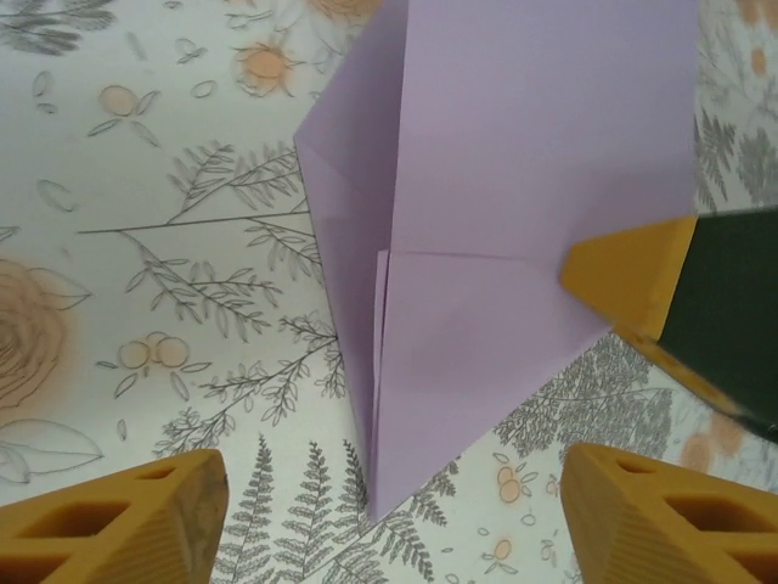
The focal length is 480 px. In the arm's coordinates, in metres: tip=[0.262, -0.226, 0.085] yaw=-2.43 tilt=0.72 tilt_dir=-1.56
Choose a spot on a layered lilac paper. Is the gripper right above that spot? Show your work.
Layered lilac paper: at (484, 134)
Spot straight below the gripper: (282, 415)
Gap right in the picture ≈ 0.048 m
Gap up in the picture ≈ 0.086 m
Picture right, in the arm's axes = (cos(yaw), sin(yaw)) = (cos(-2.43), sin(-2.43)) = (-0.757, -0.653)
Picture up, in the arm's axes = (-sin(yaw), cos(yaw)) = (0.653, -0.757)
Move = gap right × picture right + gap up × picture up = 0.048 × (-0.757, -0.653) + 0.086 × (0.653, -0.757) = (0.020, -0.096) m
Goal = tip + move = (0.262, -0.226) + (0.020, -0.096) = (0.282, -0.322) m
Distance to move = √(0.020² + (-0.096)²) = 0.098 m
Lined up (within 0.02 m)? 0.098 ≥ 0.02, so no
